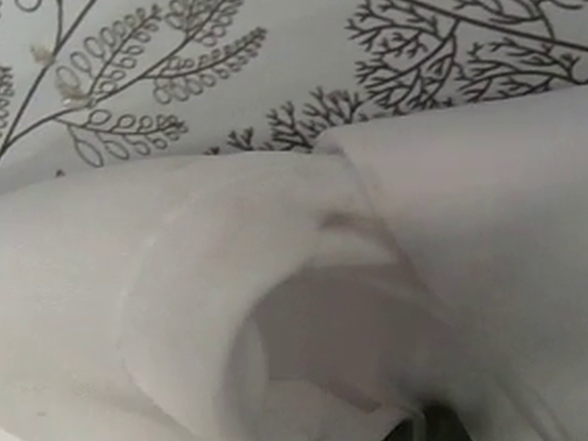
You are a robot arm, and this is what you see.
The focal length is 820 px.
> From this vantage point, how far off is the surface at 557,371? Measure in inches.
About 5.0 inches
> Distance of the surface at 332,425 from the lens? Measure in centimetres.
About 13.5 centimetres
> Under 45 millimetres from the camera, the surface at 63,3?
No
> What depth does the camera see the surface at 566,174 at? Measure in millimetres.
About 107 millimetres
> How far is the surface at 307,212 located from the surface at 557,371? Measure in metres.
About 0.050 metres
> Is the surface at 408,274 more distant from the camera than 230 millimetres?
No
